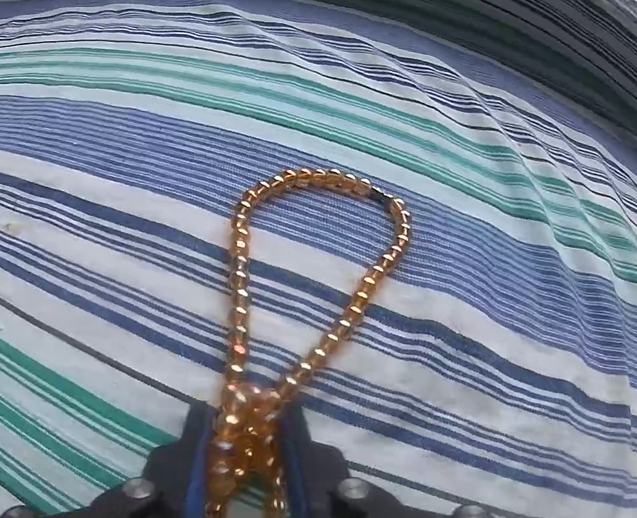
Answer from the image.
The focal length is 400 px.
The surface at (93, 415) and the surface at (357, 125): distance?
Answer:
Best guess: 7.3 inches.
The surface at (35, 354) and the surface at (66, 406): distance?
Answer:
Somewhere around 1.0 inches.
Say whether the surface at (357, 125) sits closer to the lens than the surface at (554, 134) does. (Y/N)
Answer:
Y.
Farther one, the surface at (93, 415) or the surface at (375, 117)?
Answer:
The surface at (375, 117).
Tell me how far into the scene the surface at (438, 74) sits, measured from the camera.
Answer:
It's about 10.0 inches away.
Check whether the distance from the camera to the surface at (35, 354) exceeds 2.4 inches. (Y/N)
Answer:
Y.
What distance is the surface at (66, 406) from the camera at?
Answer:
That's 4.3 inches.
